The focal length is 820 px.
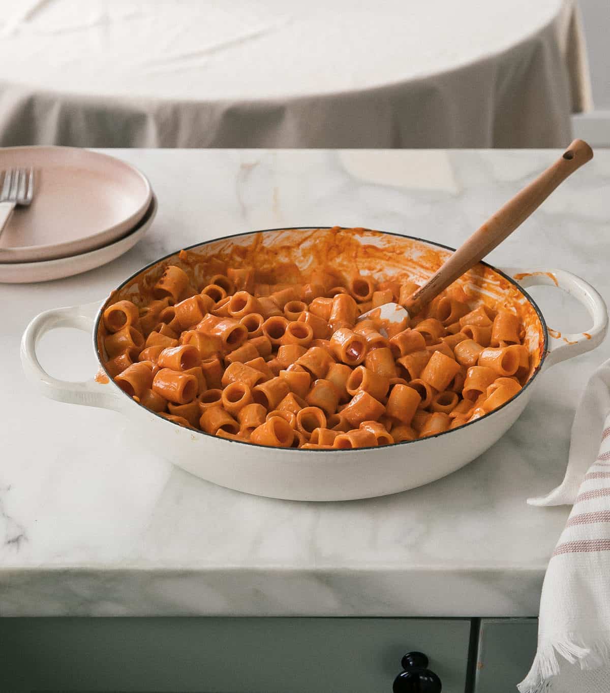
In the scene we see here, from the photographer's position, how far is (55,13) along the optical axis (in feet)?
7.64

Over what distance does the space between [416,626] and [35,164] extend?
3.06 feet

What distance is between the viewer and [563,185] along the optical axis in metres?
1.33

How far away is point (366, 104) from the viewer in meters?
1.80

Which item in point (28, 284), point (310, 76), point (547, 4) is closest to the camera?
point (28, 284)

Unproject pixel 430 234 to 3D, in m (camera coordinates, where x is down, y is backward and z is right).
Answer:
(-0.16, -1.20, 0.18)

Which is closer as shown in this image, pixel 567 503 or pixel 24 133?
pixel 567 503

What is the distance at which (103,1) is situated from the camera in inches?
95.3

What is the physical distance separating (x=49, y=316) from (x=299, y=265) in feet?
1.07

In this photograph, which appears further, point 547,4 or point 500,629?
point 547,4

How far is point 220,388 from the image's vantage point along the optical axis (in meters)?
0.82

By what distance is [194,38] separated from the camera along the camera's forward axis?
2129mm

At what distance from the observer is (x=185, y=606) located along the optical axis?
2.33 feet

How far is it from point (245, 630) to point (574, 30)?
7.54 feet

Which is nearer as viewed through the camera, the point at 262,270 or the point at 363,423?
the point at 363,423

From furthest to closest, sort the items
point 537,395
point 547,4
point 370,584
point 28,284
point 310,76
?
point 547,4
point 310,76
point 28,284
point 537,395
point 370,584

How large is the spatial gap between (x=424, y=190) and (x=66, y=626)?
2.85 feet

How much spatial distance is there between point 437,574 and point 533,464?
17cm

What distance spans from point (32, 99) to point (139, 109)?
262 millimetres

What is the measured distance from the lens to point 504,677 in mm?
790

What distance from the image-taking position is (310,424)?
2.51ft

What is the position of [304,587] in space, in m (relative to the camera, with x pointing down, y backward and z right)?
(0.20, -0.69, 0.00)

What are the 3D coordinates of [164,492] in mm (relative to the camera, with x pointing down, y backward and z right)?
(135, -755, -130)
